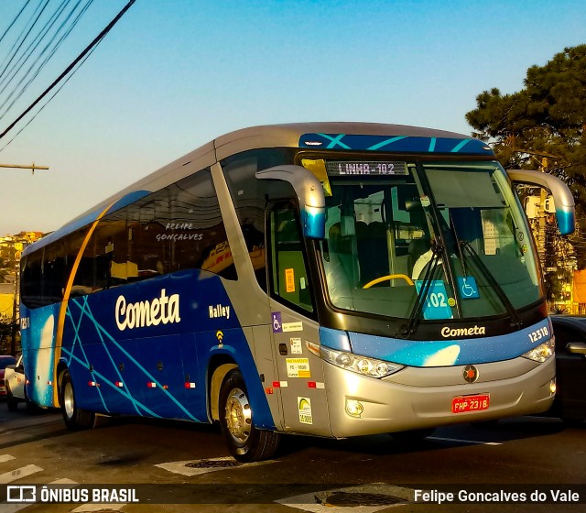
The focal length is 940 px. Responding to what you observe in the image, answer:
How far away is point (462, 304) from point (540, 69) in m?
38.9

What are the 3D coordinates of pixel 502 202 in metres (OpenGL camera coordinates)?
(2.23, 0.57, -10.02)

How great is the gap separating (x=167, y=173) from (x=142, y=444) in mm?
3940

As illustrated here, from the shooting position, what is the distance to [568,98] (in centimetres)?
4347

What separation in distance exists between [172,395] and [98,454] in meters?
1.40

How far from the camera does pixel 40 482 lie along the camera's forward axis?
10.3 meters

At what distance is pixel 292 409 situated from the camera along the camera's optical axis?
370 inches

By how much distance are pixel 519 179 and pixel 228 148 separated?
3.34 metres

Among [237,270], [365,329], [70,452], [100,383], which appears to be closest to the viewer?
[365,329]

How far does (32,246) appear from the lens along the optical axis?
69.5 feet

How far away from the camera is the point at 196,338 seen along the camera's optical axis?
455 inches

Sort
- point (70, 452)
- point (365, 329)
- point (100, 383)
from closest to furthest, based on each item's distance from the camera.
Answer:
1. point (365, 329)
2. point (70, 452)
3. point (100, 383)

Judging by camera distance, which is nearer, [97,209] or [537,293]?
[537,293]

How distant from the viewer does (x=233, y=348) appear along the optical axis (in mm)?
10547

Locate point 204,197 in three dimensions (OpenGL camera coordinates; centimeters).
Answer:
(-109, 73, -1155)

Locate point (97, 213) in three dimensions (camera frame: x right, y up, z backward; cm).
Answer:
(-344, 75, -1653)

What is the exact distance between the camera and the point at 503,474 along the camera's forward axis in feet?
29.6

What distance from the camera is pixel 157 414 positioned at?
13133 mm

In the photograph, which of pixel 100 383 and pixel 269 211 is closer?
pixel 269 211

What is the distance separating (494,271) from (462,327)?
30.9 inches

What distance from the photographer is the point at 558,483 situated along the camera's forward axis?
846 cm

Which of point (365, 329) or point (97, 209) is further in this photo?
point (97, 209)

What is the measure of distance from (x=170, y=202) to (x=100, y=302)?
3304 millimetres
